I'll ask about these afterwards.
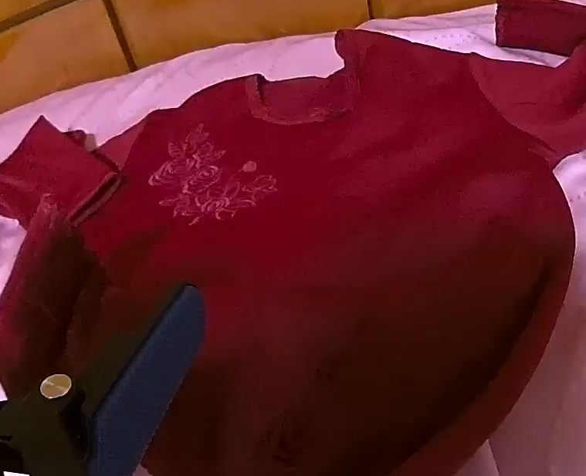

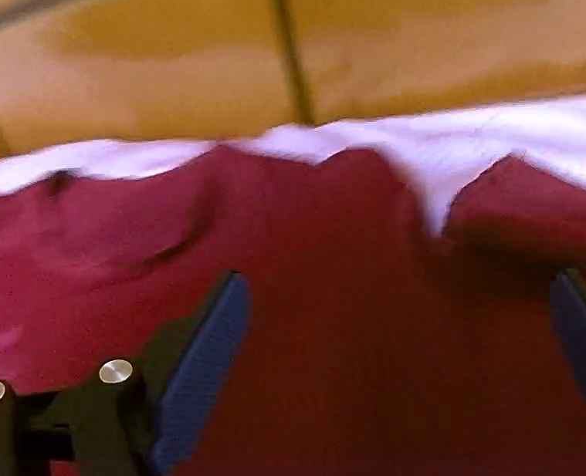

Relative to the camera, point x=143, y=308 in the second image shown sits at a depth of 22.9 cm.
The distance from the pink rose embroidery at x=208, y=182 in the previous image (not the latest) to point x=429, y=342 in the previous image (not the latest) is 24.3 cm.
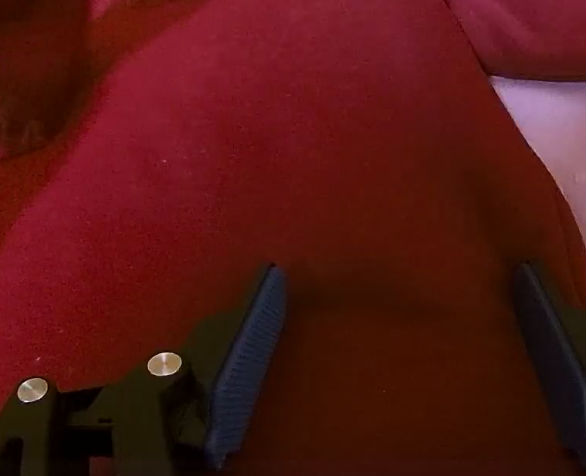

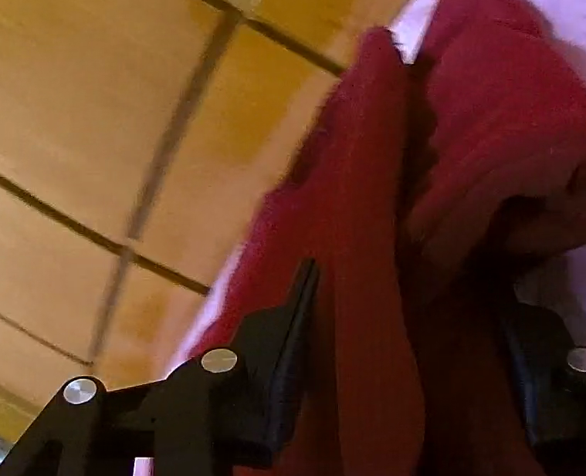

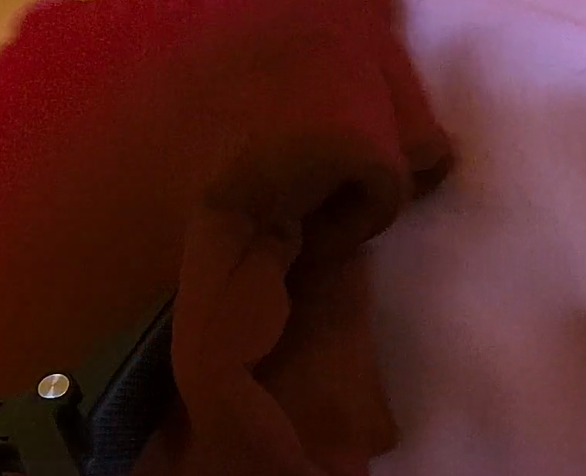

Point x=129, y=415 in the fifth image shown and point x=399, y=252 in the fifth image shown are 9.6 cm apart.
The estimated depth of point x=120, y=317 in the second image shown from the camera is 23.1 cm.
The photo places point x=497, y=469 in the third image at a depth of 8.2 cm.
